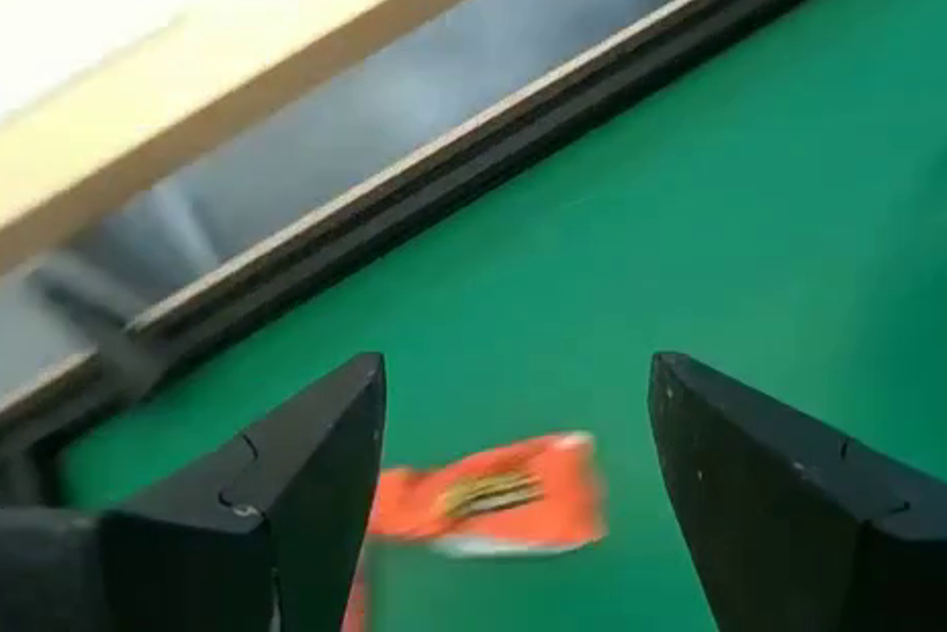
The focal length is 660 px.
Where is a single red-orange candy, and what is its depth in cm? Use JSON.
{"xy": [491, 495], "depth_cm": 23.2}
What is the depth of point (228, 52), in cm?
30.3
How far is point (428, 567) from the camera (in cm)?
22.7
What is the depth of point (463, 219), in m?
0.282
